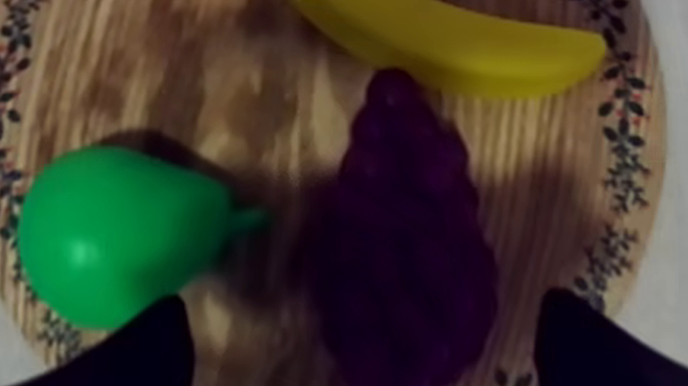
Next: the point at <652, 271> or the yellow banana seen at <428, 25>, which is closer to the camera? the yellow banana seen at <428, 25>
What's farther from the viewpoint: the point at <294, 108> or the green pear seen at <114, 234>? the point at <294, 108>
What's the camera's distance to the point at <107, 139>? around 22.0 centimeters
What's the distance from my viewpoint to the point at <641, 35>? around 20.5 centimeters
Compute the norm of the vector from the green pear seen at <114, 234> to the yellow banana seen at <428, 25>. around 12.4 centimeters
